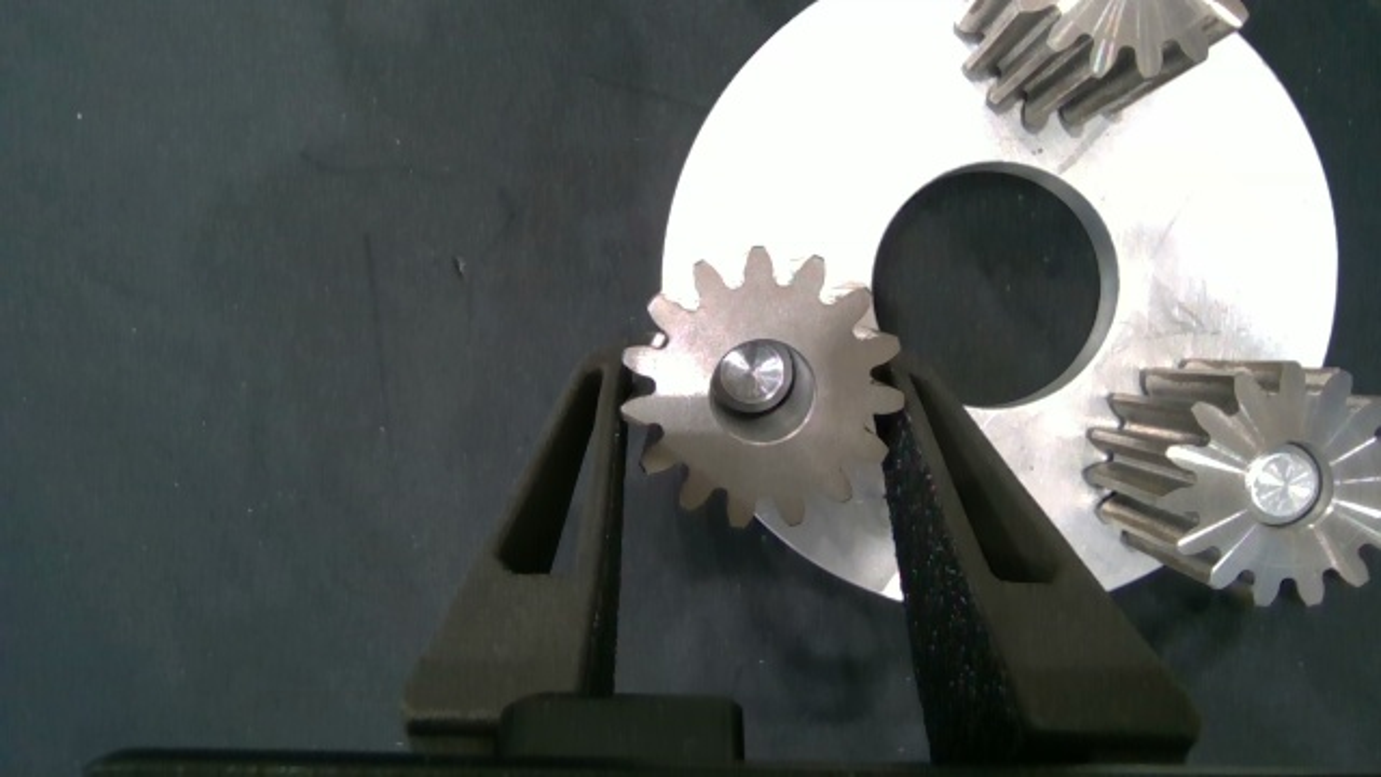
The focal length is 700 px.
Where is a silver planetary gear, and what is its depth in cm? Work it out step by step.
Location: (764, 400)
Opposite edges: (757, 249), (767, 501)
Apparent size = √((767 − 757)² + (501 − 249)²) = 252 px
Physical size ≈ 3.8 cm
Depth = focal length × physical size ÷ apparent size = 700 × 3.8 ÷ 252 = 10.6 cm
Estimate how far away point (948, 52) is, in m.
0.14
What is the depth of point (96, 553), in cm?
16.4
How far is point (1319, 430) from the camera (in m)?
0.12
